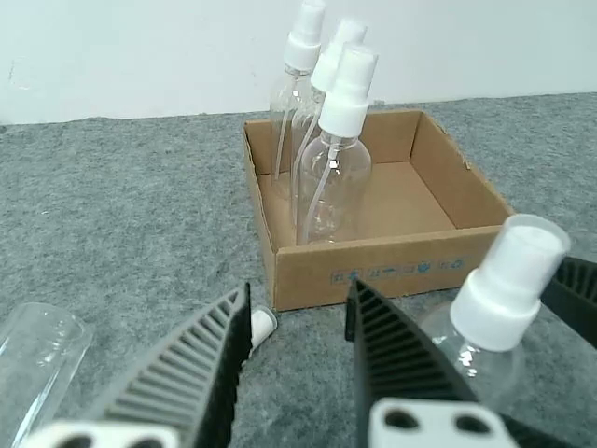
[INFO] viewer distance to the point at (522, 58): 487 millimeters.
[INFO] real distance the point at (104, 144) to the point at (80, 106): 63 millimeters.
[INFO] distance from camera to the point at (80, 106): 441 millimeters.
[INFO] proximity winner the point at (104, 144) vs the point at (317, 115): The point at (317, 115).
